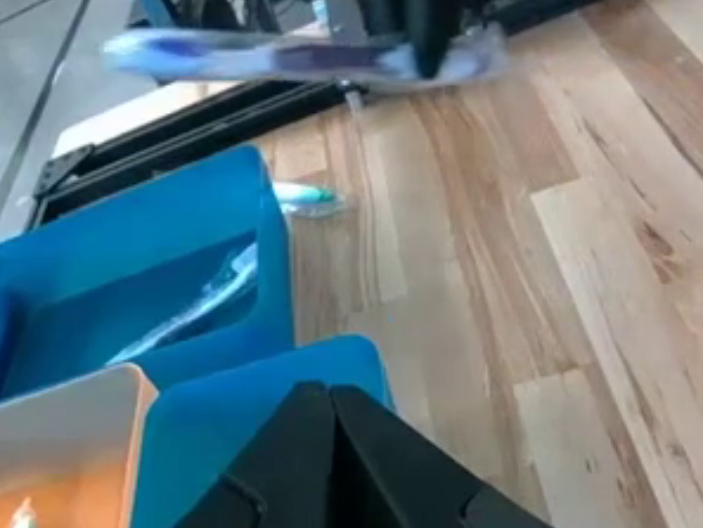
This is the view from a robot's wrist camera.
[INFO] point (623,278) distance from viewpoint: 16.9 in
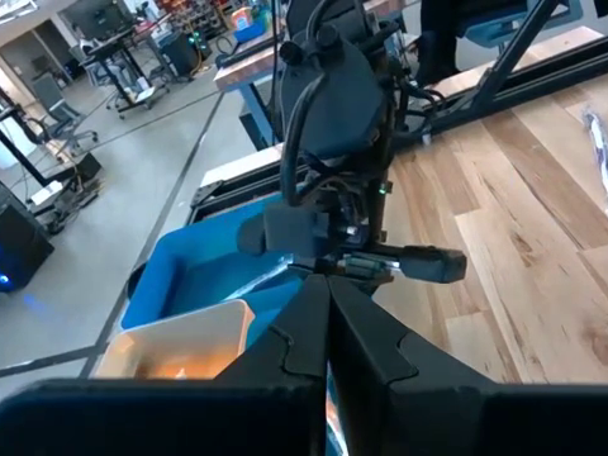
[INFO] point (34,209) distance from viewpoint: 146.5 in
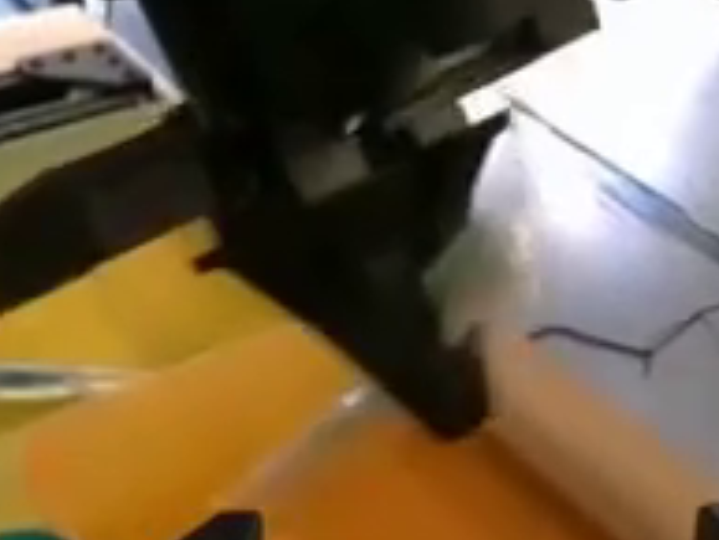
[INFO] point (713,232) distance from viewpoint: 87.7 in
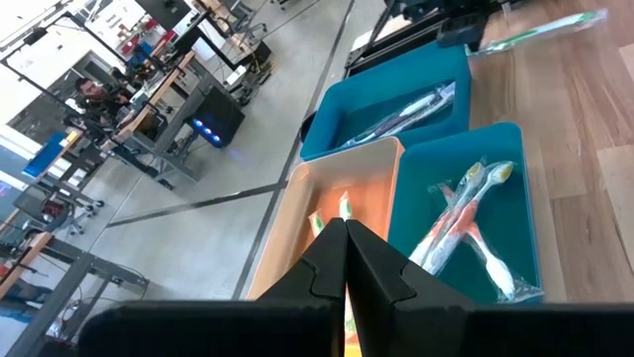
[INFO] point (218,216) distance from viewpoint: 105.6 in
